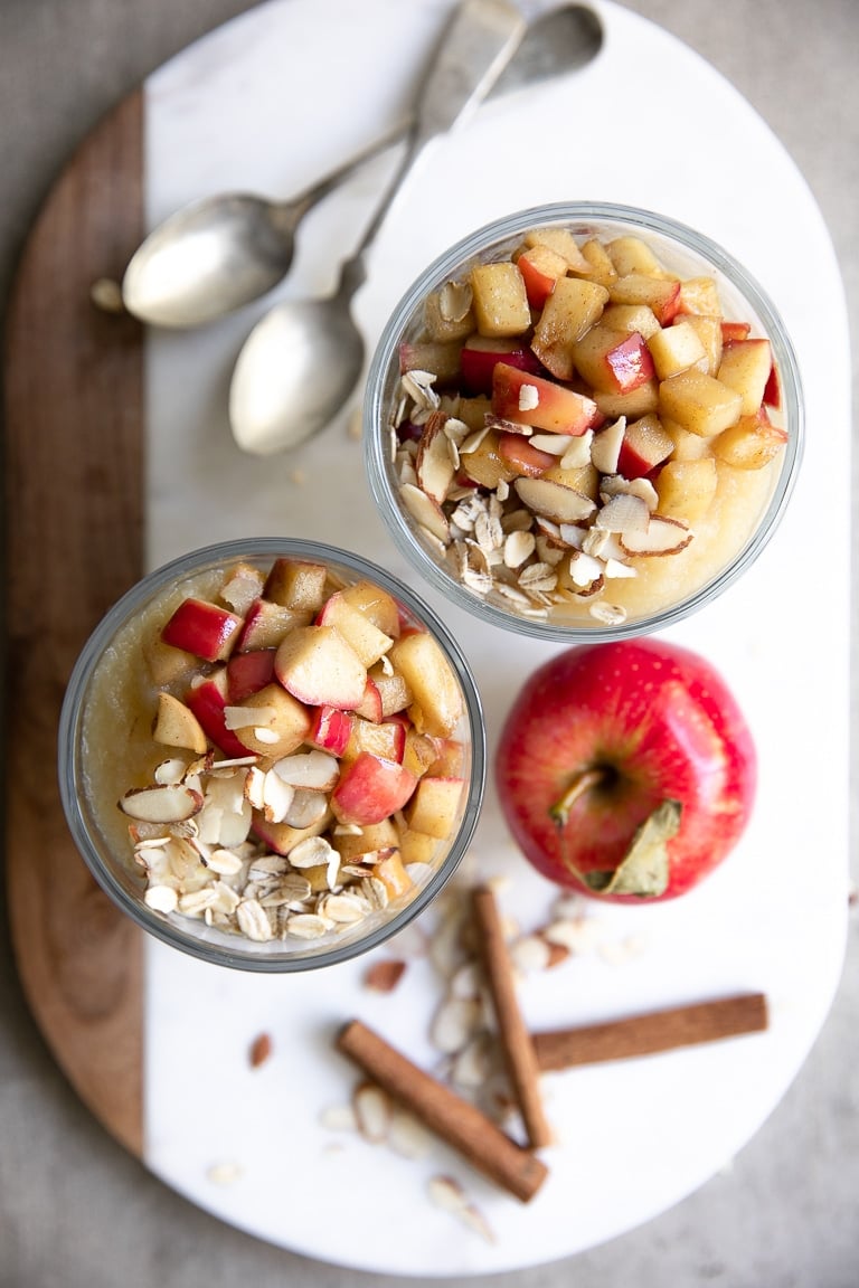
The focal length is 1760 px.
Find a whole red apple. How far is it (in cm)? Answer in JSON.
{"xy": [625, 770], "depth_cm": 49.1}
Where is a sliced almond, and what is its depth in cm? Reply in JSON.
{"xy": [435, 458], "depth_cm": 43.4}
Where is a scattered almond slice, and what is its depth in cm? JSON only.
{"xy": [161, 804], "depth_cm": 42.4}
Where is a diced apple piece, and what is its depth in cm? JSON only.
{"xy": [427, 683], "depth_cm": 43.8}
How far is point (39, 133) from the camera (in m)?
0.536
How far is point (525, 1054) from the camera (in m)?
0.519
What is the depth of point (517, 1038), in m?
0.519
